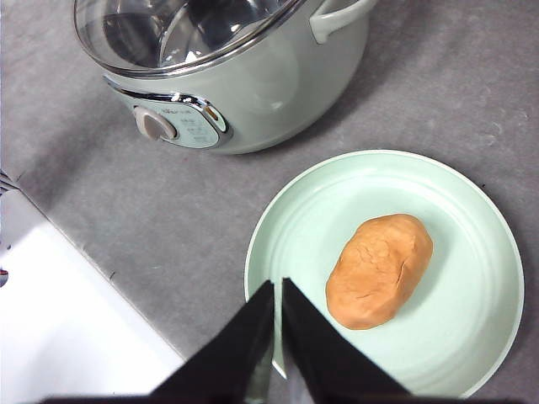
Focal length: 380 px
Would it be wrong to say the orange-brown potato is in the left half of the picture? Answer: yes
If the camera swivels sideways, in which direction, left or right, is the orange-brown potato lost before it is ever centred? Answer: left
